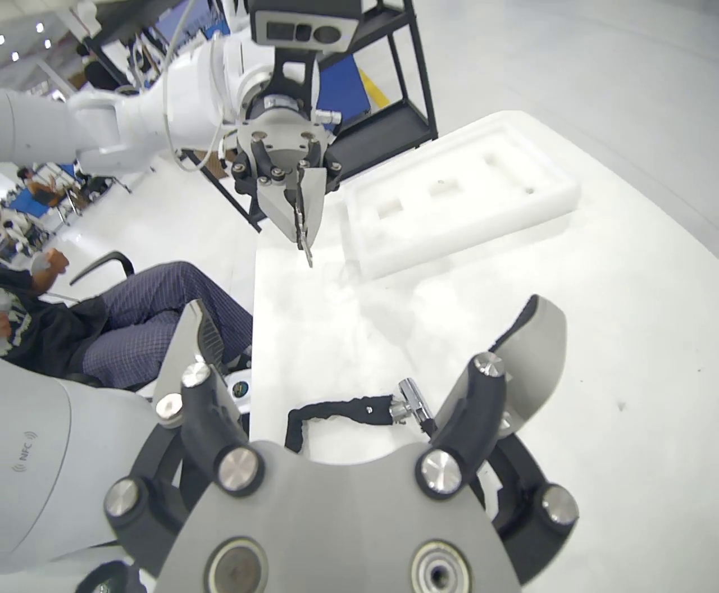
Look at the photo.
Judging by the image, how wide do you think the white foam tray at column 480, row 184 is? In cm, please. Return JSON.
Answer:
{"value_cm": 30.2}
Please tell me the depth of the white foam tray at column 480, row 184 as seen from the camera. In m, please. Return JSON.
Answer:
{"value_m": 0.388}
